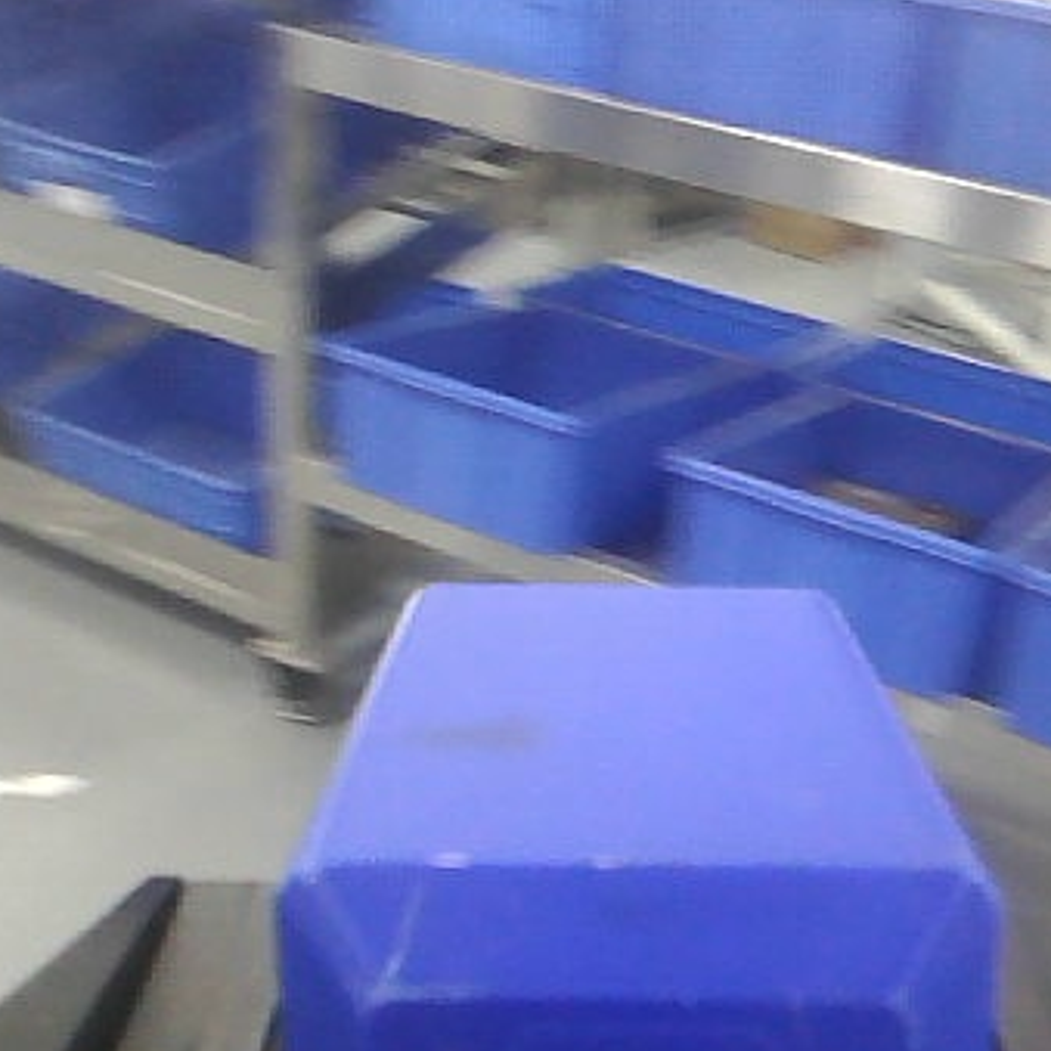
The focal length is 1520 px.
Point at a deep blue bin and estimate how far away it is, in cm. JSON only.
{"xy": [640, 916], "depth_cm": 9.1}
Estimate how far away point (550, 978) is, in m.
0.088
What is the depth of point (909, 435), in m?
1.905
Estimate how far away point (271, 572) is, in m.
2.112
